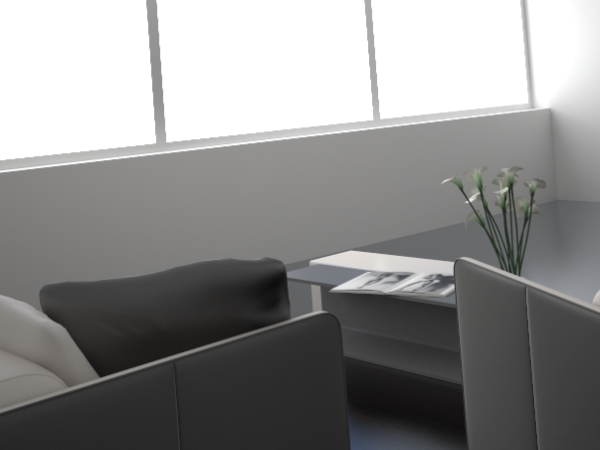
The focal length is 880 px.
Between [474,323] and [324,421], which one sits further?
[474,323]

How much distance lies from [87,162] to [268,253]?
4.83 feet

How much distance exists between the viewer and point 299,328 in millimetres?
2087

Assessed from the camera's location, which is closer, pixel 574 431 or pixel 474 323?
pixel 574 431

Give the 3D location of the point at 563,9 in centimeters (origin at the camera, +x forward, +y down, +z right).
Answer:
(778, -197, 244)

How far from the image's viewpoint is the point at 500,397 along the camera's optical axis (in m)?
2.44

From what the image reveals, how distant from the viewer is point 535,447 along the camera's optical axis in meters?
2.29

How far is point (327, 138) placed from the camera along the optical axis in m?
6.46

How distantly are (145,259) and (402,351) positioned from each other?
2192 millimetres

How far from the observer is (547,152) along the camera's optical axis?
8.11 meters

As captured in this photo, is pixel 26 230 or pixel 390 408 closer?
pixel 390 408

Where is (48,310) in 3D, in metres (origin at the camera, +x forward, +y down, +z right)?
(2.06, 0.18, -0.56)

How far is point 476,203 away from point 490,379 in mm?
5145

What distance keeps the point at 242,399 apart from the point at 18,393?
1.56 ft

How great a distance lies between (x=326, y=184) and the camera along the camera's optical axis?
6.48m

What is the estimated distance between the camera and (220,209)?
234 inches

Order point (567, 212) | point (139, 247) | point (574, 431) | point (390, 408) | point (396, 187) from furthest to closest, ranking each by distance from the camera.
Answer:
point (567, 212) > point (396, 187) > point (139, 247) > point (390, 408) > point (574, 431)

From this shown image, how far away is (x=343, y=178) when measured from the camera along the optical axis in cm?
658

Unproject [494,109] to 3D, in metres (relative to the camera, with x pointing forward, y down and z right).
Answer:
(7.91, -1.05, 1.78)

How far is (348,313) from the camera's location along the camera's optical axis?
4.42m

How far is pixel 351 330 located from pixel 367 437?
1.29 m

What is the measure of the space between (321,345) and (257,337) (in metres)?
0.19

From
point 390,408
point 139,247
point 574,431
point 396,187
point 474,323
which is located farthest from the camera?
point 396,187
